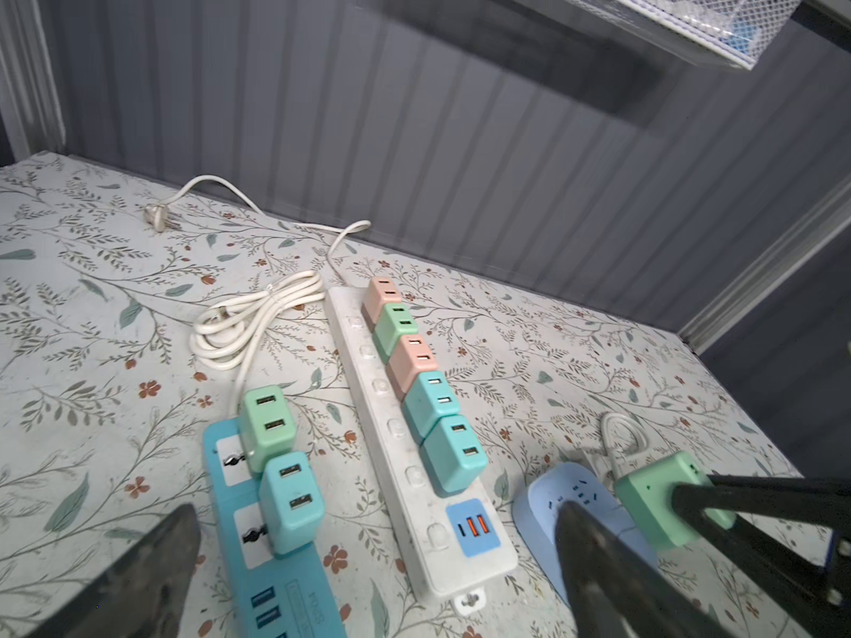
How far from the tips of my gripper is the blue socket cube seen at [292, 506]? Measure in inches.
4.8 in in a straight line.
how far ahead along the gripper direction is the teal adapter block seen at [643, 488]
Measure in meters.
Looks like 0.093 m.
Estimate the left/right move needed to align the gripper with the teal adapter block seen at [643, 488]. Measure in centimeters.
It comes to 16.9 cm right.
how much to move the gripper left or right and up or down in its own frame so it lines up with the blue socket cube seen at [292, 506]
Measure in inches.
Shift 1.8 in left and 3.5 in down.
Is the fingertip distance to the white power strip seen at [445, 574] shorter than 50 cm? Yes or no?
yes
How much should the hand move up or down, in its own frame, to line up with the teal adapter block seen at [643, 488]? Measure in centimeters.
It's 10.1 cm down in the gripper's frame.
